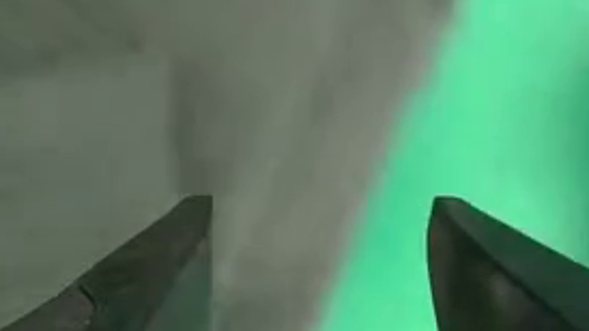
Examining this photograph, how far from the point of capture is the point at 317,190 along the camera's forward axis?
0.19 metres

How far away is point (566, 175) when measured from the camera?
0.663 ft

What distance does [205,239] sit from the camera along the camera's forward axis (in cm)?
9.1

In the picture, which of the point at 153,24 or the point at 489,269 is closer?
the point at 489,269

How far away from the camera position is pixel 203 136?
18.0 centimetres

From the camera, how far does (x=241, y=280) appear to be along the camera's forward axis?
185mm

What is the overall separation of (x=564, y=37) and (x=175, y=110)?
0.11m

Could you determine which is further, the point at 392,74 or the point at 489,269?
the point at 392,74

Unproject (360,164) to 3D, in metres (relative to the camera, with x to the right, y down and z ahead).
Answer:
(0.017, -0.001, 0.194)

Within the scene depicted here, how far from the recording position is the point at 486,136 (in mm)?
199

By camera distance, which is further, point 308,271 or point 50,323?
point 308,271

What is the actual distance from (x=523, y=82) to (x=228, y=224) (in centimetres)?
9.1

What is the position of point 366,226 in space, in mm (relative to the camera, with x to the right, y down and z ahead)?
(19, 16, 196)

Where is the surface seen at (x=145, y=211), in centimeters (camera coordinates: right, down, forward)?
(-3.8, 1.2, 17.7)

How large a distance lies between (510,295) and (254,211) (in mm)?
111

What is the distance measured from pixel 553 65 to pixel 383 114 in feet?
0.17

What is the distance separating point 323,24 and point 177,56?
0.04 m

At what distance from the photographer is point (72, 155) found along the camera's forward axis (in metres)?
0.17

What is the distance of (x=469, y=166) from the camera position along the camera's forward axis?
0.20 m

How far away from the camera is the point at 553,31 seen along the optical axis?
0.656ft

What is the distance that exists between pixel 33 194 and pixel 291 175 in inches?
2.62
